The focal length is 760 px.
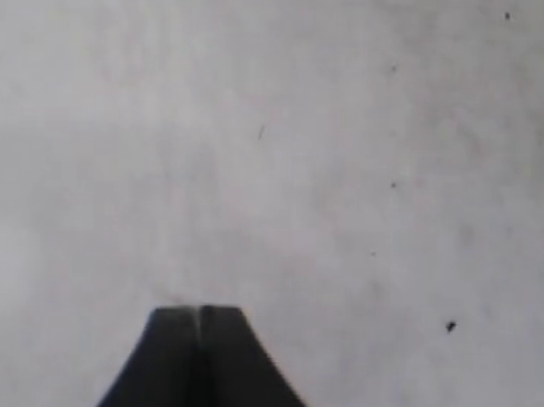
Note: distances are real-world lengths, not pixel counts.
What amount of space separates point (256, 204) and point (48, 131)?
7.2 centimetres

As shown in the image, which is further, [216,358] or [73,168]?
[73,168]

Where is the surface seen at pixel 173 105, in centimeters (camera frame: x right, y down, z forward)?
(-3.4, -3.3, 25.6)

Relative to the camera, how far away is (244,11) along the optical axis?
280 millimetres

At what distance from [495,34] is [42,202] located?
0.191 meters

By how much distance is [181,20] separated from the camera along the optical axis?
0.270 meters

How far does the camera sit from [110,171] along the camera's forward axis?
0.789 feet

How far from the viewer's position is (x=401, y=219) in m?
0.266

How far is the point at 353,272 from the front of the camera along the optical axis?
25.3cm

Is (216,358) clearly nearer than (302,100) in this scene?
Yes

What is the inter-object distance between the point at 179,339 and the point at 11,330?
0.424 feet

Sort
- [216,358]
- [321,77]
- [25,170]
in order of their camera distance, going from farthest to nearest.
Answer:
1. [321,77]
2. [25,170]
3. [216,358]

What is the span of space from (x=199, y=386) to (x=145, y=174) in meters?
0.149

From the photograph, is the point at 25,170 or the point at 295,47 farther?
the point at 295,47

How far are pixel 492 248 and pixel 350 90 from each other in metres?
0.073

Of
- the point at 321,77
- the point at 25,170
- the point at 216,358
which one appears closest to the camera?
the point at 216,358

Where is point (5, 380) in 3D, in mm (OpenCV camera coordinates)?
(-74, 49, 209)

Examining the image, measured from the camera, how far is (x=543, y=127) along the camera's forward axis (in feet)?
0.982

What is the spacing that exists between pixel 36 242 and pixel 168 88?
7.1cm

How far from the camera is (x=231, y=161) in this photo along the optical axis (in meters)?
0.255

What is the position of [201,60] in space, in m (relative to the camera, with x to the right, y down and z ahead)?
(-0.025, -0.051, 0.266)

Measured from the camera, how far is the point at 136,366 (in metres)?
0.095

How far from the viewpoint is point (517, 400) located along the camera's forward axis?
25.5 cm
